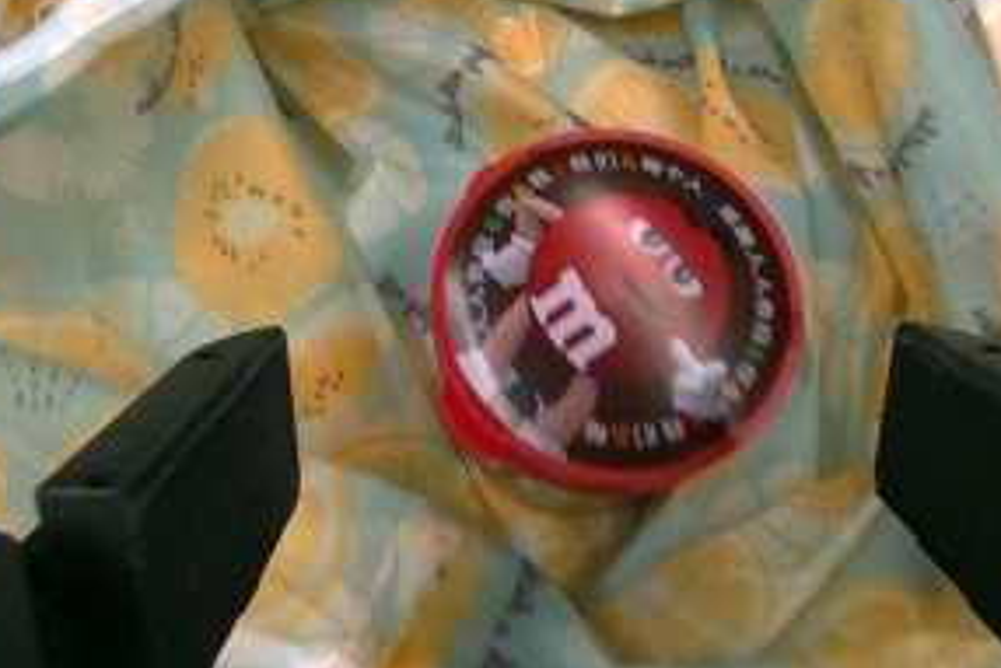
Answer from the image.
**Question:** Does a 130 mm opening suffice to grasp the round red candy tin @ 621,302 across its width? Write 1 for yes and 0 for no.
**Answer:** 1

**Question:** Depth estimate for the cloth @ 253,64, please.
**Answer:** Somewhere near 169 mm.

**Question:** depth of the round red candy tin @ 621,302
**Answer:** The camera is 127 mm from the round red candy tin @ 621,302.

**Question:** In the actual world, the round red candy tin @ 621,302 is how far from the cloth @ 253,64?
**Answer:** roughly 102 mm

